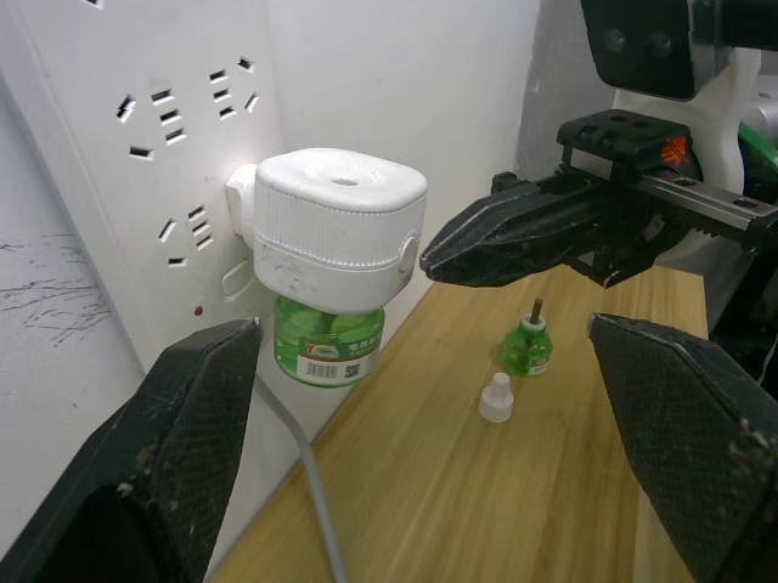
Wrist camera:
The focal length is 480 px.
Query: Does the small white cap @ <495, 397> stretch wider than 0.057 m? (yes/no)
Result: No.
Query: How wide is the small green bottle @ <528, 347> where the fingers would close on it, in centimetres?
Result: 3.9 cm.
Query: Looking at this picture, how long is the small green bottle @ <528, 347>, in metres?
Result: 0.070 m.
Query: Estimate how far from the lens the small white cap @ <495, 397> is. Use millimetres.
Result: 371 mm.
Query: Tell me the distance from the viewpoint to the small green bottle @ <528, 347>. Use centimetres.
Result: 41.0 cm.
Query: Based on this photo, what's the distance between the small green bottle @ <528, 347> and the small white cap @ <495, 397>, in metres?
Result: 0.064 m.
